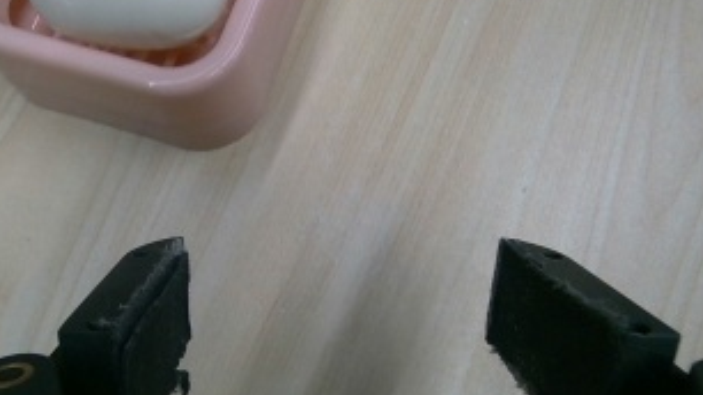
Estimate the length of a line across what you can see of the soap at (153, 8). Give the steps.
Real span ≈ 4.7 cm
Edges: (35, 8), (223, 8)
Span in the image = 223 - 35 = 188 px
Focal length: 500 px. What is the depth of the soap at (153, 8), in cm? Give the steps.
Distance from the camera = focal length * real span / span in the image = 500 * 4.7 / 188 = 12.5 cm
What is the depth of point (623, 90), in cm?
15.5
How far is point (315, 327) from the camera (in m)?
0.14
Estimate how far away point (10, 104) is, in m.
0.16
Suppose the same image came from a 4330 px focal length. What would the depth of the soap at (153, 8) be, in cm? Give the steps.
Distance from the camera = focal length * real span / span in the image = 4330 * 4.7 / 188 = 108.2 cm
